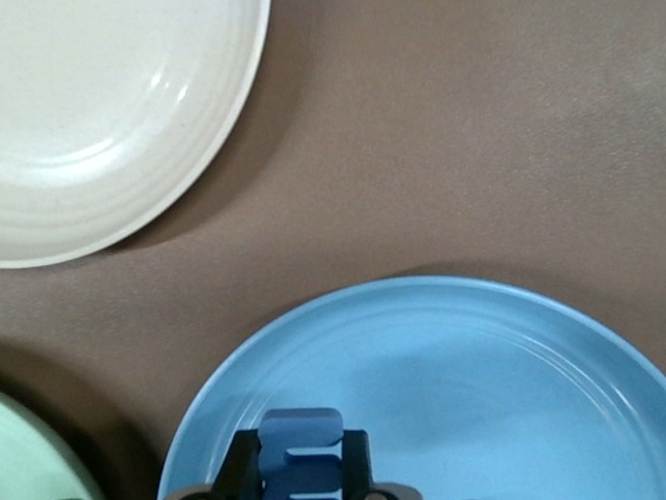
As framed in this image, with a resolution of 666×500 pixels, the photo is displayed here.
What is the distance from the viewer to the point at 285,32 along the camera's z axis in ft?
0.672

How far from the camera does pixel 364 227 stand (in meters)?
0.205

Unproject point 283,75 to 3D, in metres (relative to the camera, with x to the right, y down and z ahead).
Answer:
(-0.019, -0.066, 0.206)

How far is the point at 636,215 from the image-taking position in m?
0.193

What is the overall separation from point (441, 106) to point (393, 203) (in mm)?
40

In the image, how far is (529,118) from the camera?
0.196m

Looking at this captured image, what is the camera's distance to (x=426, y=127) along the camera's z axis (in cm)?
20.0

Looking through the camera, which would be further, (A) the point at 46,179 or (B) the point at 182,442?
(A) the point at 46,179

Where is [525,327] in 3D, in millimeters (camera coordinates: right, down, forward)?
(67, 27, 187)

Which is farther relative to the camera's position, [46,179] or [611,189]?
[46,179]

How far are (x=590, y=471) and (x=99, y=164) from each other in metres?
0.220

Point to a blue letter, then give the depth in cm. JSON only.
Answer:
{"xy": [303, 471], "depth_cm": 14.4}

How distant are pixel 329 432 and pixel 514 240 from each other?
0.335ft

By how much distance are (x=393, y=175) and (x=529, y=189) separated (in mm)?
50

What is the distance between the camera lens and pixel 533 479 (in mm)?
197

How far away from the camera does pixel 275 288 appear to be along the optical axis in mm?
211

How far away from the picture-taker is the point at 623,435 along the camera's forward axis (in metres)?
0.187
